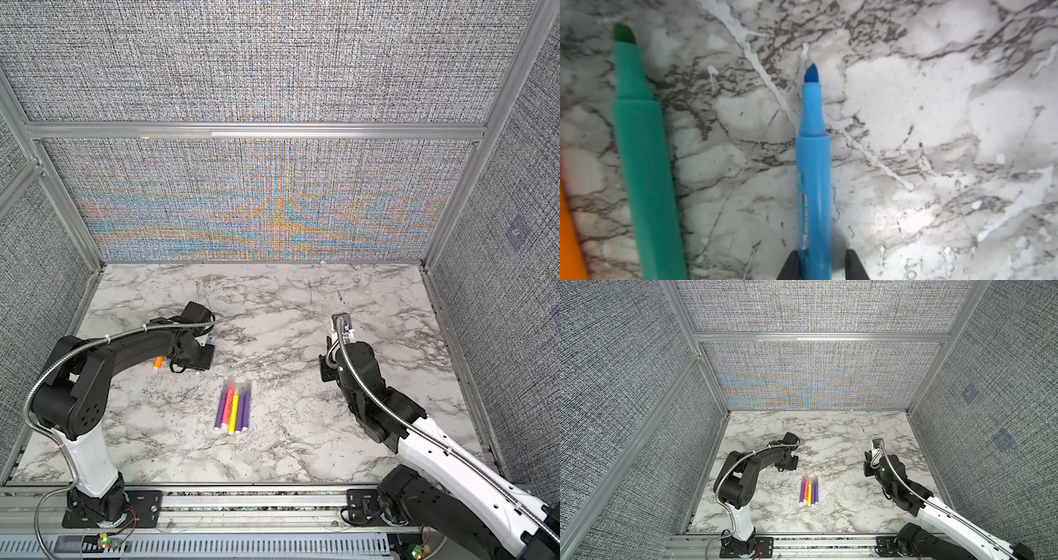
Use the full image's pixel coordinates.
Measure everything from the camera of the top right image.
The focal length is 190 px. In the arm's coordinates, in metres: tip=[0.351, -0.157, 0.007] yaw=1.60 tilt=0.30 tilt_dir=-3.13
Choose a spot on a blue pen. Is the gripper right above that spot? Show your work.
Blue pen: pixel (814, 184)
Spot straight below the gripper: (820, 258)
Gap right in the picture: about -0.002 m
Gap up in the picture: about 0.040 m
Picture right, in the arm's axes = (cos(yaw), sin(yaw)) = (cos(1.60), sin(1.60)) = (-0.029, 1.000)
Picture up, in the arm's axes = (-sin(yaw), cos(yaw)) = (-1.000, -0.029)
Move = gap right * picture right + gap up * picture up = -0.002 * (-0.029, 1.000) + 0.040 * (-1.000, -0.029) = (-0.040, -0.003) m
Target = tip + move = (0.351, -0.157) + (-0.040, -0.003) = (0.311, -0.160) m
Distance to move = sqrt((-0.040)^2 + (-0.003)^2) = 0.040 m
Lined up (within 0.02 m)? 0.040 >= 0.02, so no
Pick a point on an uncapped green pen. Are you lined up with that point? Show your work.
Uncapped green pen: pixel (644, 170)
Spot straight below the gripper: (820, 258)
Gap right in the picture: about -0.072 m
Gap up in the picture: about 0.045 m
Picture right, in the arm's axes = (cos(yaw), sin(yaw)) = (cos(1.60), sin(1.60)) = (-0.029, 1.000)
Picture up, in the arm's axes = (-sin(yaw), cos(yaw)) = (-1.000, -0.029)
Move = gap right * picture right + gap up * picture up = -0.072 * (-0.029, 1.000) + 0.045 * (-1.000, -0.029) = (-0.043, -0.073) m
Target = tip + move = (0.351, -0.157) + (-0.043, -0.073) = (0.308, -0.230) m
Distance to move = sqrt((-0.043)^2 + (-0.073)^2) = 0.085 m
Lined up (within 0.02 m)? 0.085 >= 0.02, so no
